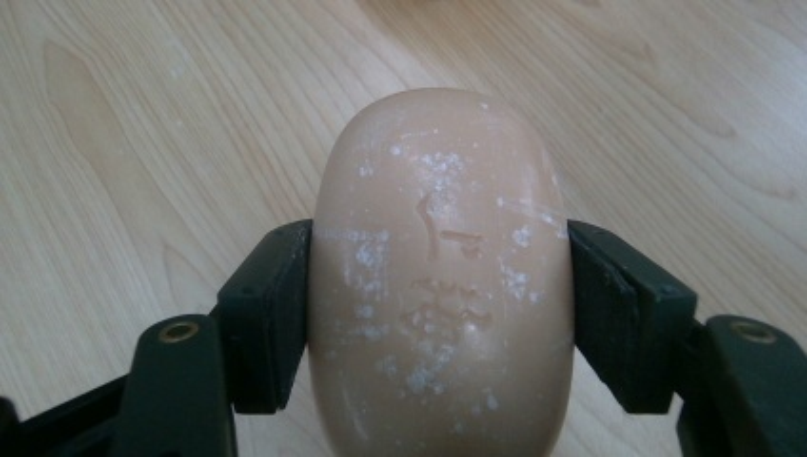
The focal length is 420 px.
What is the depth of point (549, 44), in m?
0.19
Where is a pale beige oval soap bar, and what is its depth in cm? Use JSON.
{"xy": [440, 318], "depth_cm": 6.8}
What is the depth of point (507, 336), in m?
0.07
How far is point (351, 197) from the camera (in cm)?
7.5
